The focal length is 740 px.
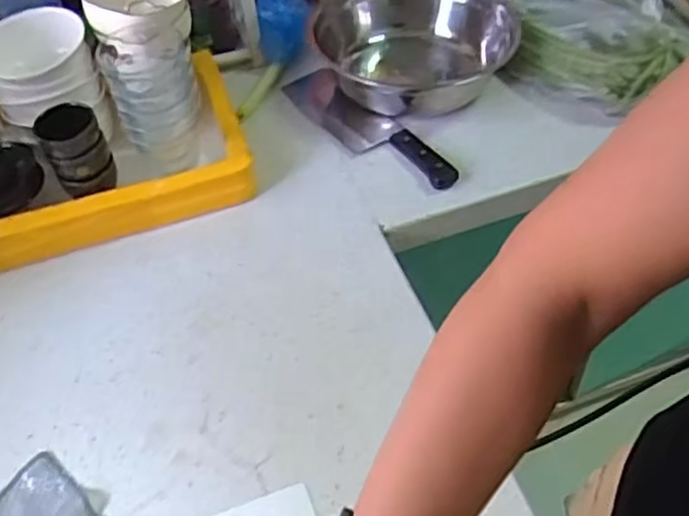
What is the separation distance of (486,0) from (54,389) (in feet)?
2.192

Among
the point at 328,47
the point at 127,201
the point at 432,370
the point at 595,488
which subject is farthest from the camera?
the point at 328,47

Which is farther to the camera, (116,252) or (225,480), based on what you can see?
(116,252)

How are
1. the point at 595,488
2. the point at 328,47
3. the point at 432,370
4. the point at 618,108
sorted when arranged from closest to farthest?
1. the point at 432,370
2. the point at 595,488
3. the point at 618,108
4. the point at 328,47

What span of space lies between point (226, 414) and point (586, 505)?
0.304 meters

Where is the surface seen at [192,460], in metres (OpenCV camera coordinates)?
(-0.127, 0.169, 0.634)

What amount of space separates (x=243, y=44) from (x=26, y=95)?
0.319 meters

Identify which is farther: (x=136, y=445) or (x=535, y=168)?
(x=535, y=168)

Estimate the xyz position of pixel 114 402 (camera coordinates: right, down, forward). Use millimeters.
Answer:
(-204, 128, 669)

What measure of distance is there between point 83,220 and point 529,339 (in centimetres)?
54.5

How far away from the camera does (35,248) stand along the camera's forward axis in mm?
757

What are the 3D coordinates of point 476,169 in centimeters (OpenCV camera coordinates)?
(14.9, -10.0, 83.7)

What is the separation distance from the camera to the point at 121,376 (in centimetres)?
68.9

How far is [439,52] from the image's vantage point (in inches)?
37.81

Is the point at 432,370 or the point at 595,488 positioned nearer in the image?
the point at 432,370

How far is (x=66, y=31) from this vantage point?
0.802 metres

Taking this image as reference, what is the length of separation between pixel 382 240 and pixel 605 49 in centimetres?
35.5

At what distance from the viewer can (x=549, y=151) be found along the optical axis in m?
0.842

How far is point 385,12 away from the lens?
988 millimetres

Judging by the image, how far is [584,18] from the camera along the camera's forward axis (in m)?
0.873

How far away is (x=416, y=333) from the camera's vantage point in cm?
68.9

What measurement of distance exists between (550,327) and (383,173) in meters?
0.515

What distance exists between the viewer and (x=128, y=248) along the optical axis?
31.13 inches
